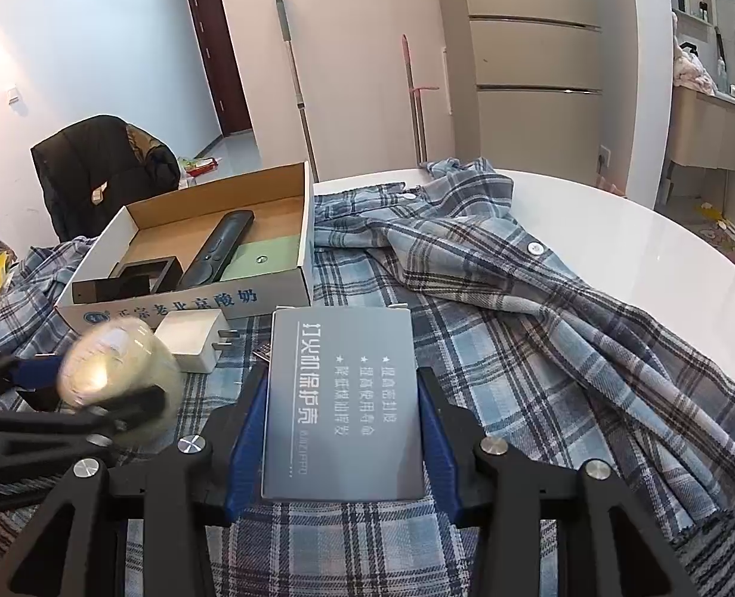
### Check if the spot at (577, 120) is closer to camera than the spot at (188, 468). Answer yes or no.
No.

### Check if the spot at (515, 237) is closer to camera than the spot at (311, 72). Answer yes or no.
Yes.

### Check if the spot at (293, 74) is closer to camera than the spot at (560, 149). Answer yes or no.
No.

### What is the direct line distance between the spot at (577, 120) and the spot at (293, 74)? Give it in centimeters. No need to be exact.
Somewhere around 122cm.

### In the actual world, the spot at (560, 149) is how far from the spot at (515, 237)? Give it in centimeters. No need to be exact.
About 121cm apart.

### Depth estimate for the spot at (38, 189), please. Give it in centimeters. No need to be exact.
It's about 134cm away.

